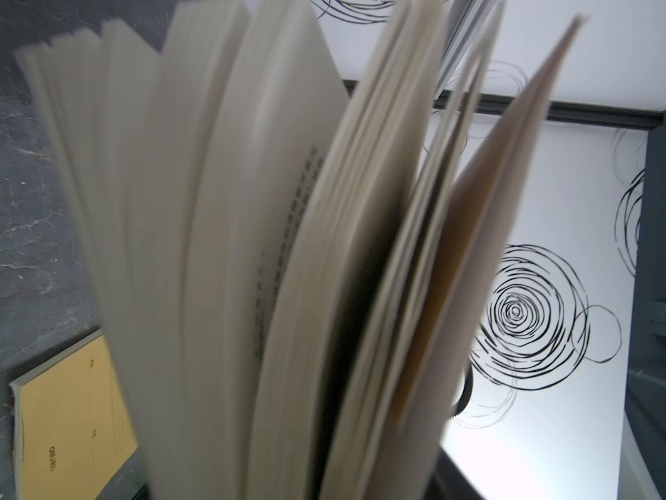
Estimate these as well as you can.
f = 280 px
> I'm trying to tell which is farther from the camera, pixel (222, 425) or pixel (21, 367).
Pixel (21, 367) lies farther out.
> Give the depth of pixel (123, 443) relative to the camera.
Roughly 33.2 cm from the viewpoint.
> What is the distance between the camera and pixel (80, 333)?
About 25.8 cm from the camera.
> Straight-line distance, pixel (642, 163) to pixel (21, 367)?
114.2 cm or so.
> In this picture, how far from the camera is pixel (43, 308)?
I'd say 22.1 cm.
